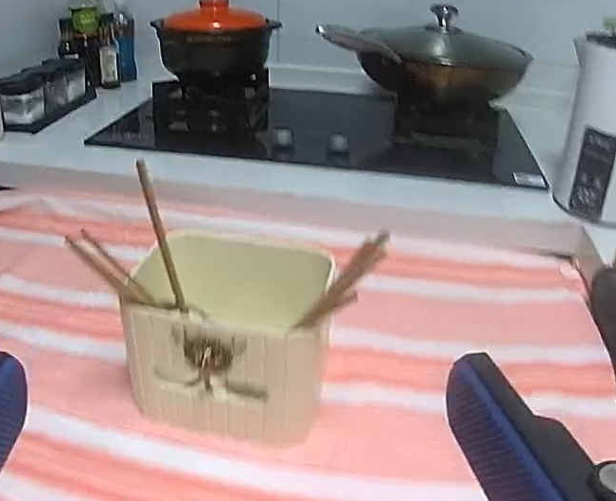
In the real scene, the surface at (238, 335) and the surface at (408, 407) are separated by 0.190m, point to point.
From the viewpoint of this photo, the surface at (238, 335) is 0.419m away.
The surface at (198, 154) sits 0.886m from the camera.
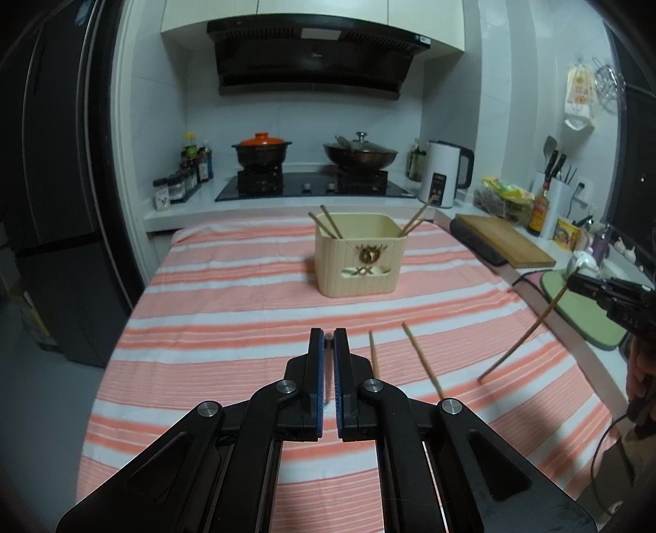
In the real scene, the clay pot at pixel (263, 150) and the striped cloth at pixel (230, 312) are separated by 0.688m, point to point.
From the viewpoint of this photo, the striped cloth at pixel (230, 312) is 0.427m away.
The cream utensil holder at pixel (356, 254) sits 0.437m from the camera.
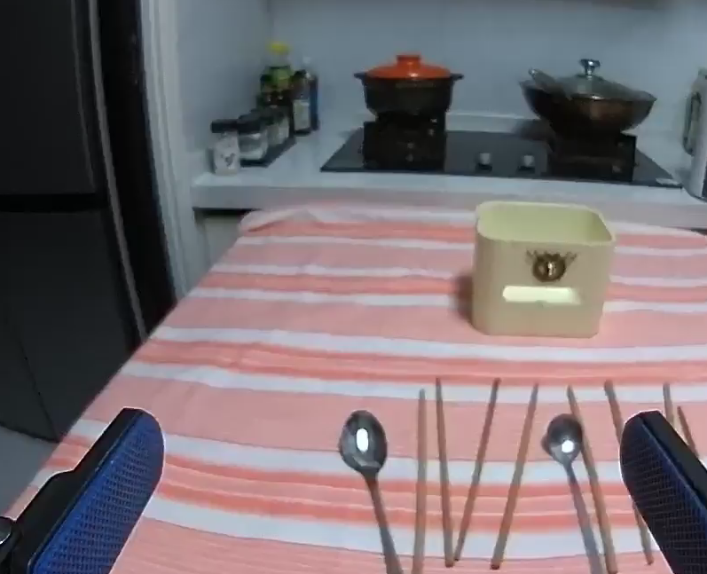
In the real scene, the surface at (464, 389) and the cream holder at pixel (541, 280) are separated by 0.155m, point to point.
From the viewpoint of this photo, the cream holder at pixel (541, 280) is 0.592m away.
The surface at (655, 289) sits 0.704m from the camera.
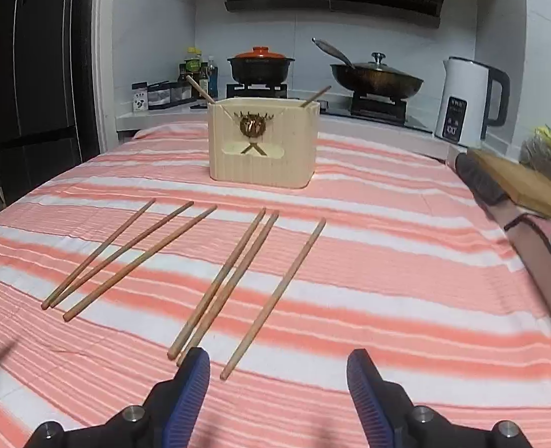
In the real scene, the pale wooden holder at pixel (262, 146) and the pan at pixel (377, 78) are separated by 0.612m, point to point.
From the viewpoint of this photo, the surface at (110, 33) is 0.765m away.
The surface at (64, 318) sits 0.206m from the camera.
